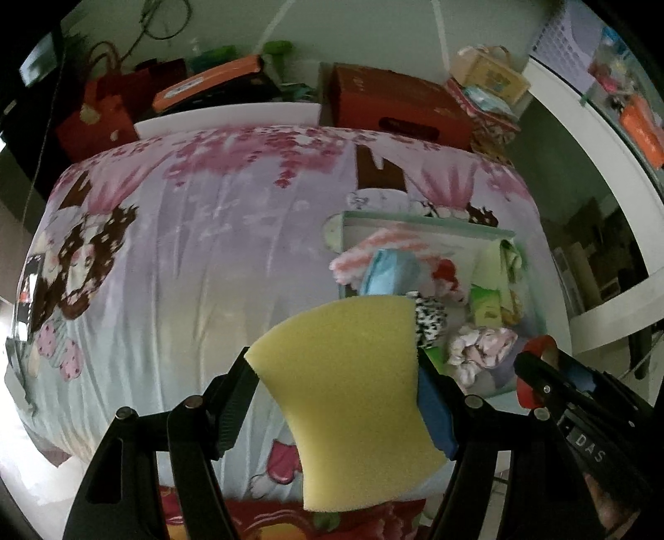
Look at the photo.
true distance pixel (x=458, y=83) to the bed at (x=174, y=249): 786 millimetres.
front-most of pixel (x=252, y=133), the bed at (x=174, y=249): The bed at (x=174, y=249).
point-to-point distance pixel (x=160, y=267)–pixel (x=287, y=293): 170 millimetres.
pixel (x=530, y=176) depth from viewpoint: 862 millimetres.
depth to pixel (x=289, y=85): 489 millimetres.
pixel (x=412, y=175) z distance from camera: 381 millimetres.
camera depth of pixel (x=160, y=267): 269 millimetres.
less depth (pixel (x=458, y=83) vs pixel (x=287, y=293)): Pixel (x=287, y=293).
